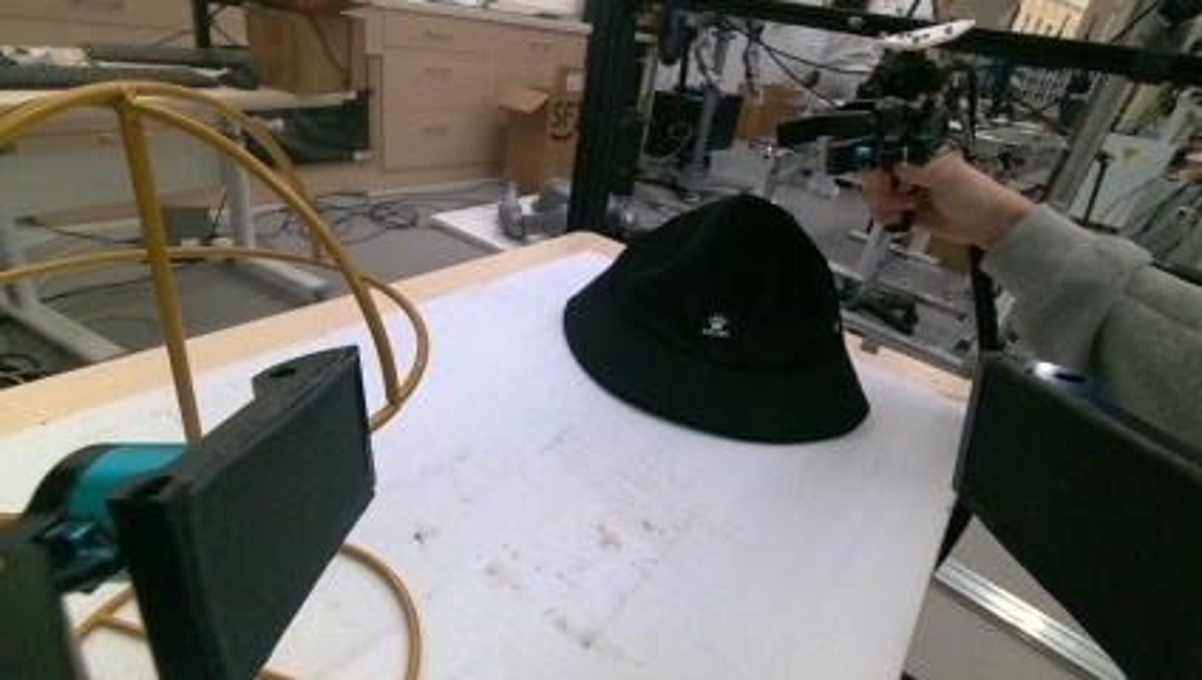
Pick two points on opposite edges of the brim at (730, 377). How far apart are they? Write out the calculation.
Actual size ≈ 29.4 cm
Edges: (564, 321), (860, 421)
Size in the image = √((860 − 564)² + (421 − 321)²) = 312 px
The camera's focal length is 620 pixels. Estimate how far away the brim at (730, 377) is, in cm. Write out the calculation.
Distance = focal length × actual size ÷ size in the image = 620 × 29.4 ÷ 312 = 58.4 cm
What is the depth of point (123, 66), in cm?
140.7
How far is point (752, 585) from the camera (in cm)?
37.9
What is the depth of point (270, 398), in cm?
6.8
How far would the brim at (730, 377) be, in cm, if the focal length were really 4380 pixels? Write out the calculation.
Distance = focal length × actual size ÷ size in the image = 4380 × 29.4 ÷ 312 = 412.7 cm
